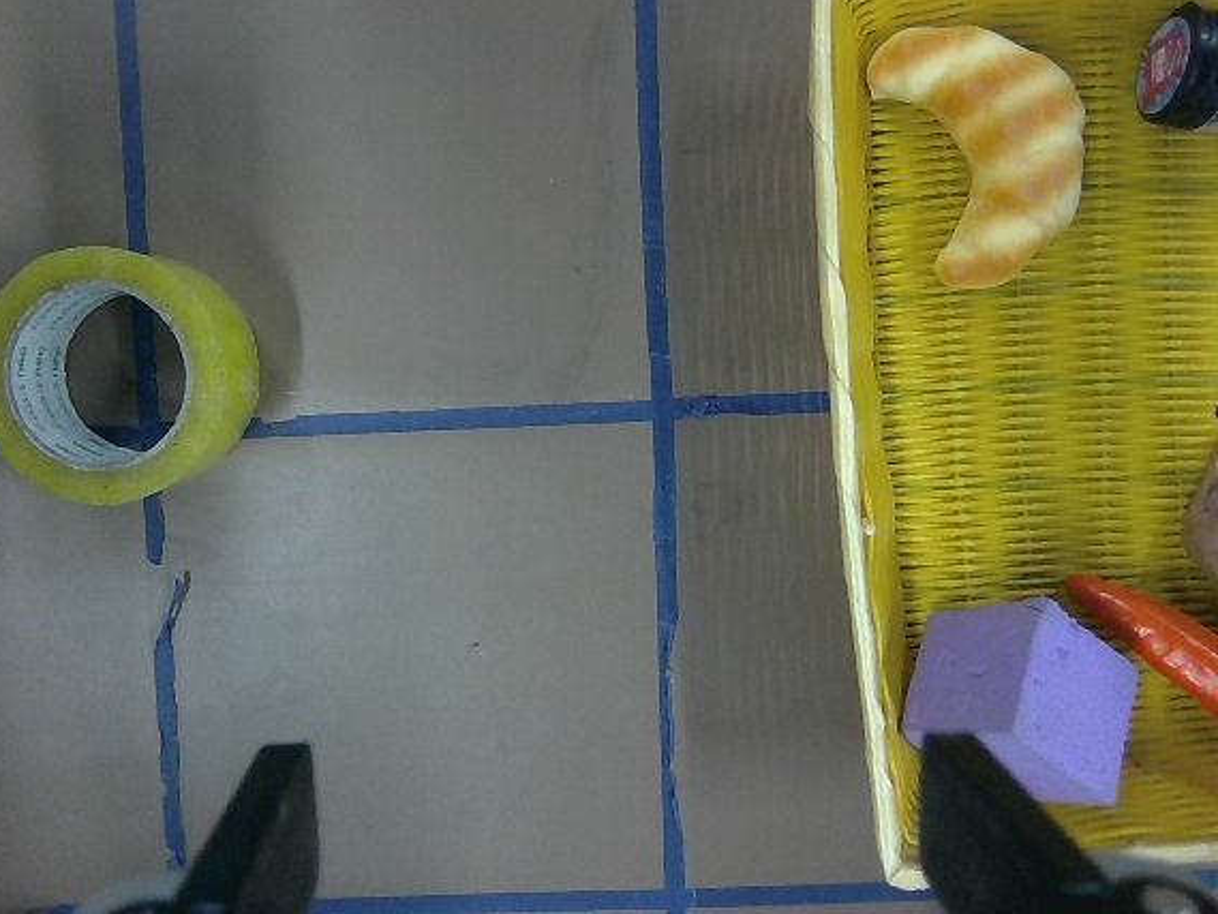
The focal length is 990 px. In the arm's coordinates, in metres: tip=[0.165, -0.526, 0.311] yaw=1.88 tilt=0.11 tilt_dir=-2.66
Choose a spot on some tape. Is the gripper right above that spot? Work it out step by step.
Tape: at (26, 409)
Spot straight below the gripper: (582, 528)
Offset right in the picture ≈ -0.241 m
Offset up in the picture ≈ 0.062 m
Picture right, in the arm's axes = (cos(yaw), sin(yaw)) = (cos(1.88), sin(1.88)) = (-0.304, 0.953)
Picture up, in the arm's axes = (-sin(yaw), cos(yaw)) = (-0.953, -0.304)
Move = offset right × picture right + offset up × picture up = -0.241 × (-0.304, 0.953) + 0.062 × (-0.953, -0.304) = (0.014, -0.249) m
Target = tip + move = (0.165, -0.526) + (0.014, -0.249) = (0.179, -0.775) m
Distance to move = √(0.014² + (-0.249)²) = 0.249 m
Lined up (within 0.02 m)? 0.249 ≥ 0.02, so no
